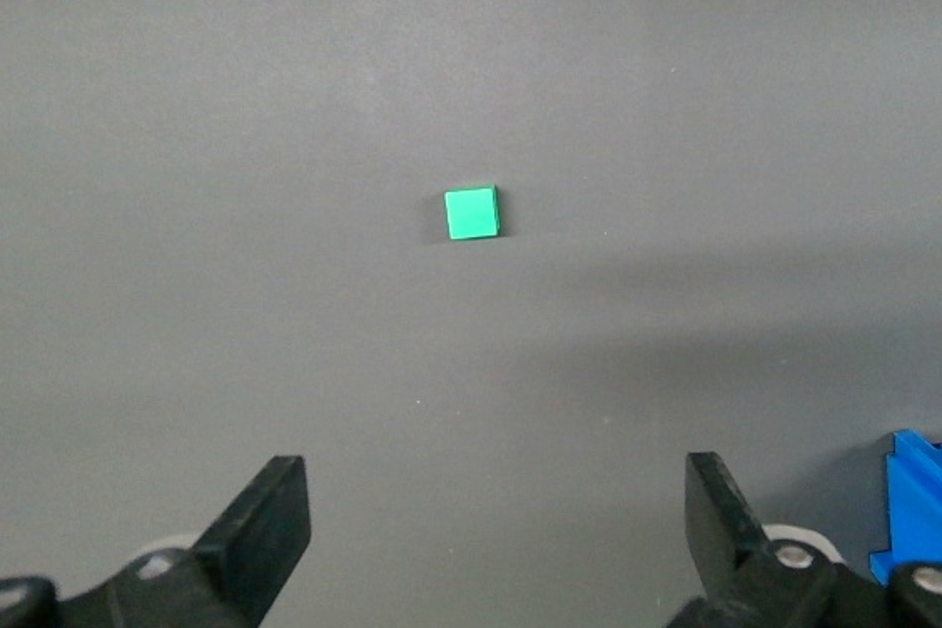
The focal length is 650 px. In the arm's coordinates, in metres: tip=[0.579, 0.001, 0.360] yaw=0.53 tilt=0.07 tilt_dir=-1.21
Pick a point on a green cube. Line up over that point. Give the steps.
Green cube: pixel (470, 204)
Spot straight below the gripper: (532, 257)
Gap right in the picture ≈ -0.046 m
Gap up in the picture ≈ 0.046 m
Picture right, in the arm's axes = (cos(yaw), sin(yaw)) = (cos(0.53), sin(0.53)) = (0.863, 0.506)
Picture up, in the arm's axes = (-sin(yaw), cos(yaw)) = (-0.506, 0.863)
Move = gap right · picture right + gap up · picture up = -0.046 · (0.863, 0.506) + 0.046 · (-0.506, 0.863) = (-0.063, 0.016) m
New position = tip + move = (0.579, 0.001) + (-0.063, 0.016) = (0.516, 0.017) m
Length of the move = √((-0.063)² + 0.016²) = 0.065 m
Lined up before the move (within 0.02 m)? 0.065 ≥ 0.02, so no
